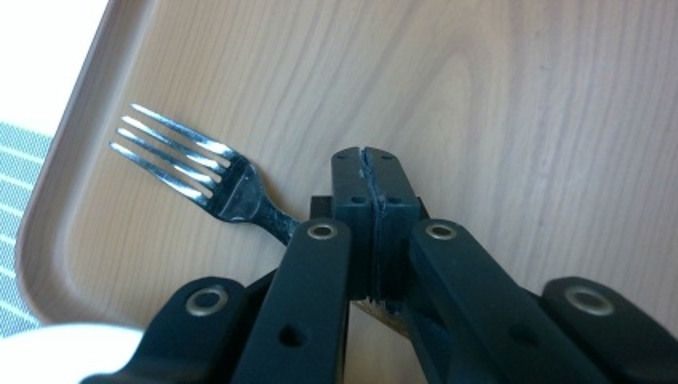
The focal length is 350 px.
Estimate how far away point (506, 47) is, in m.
0.11
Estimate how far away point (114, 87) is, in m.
0.15
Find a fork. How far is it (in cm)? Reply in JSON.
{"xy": [232, 196], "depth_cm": 12.7}
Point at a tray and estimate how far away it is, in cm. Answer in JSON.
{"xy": [517, 100], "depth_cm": 10.9}
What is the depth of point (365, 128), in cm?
12.0
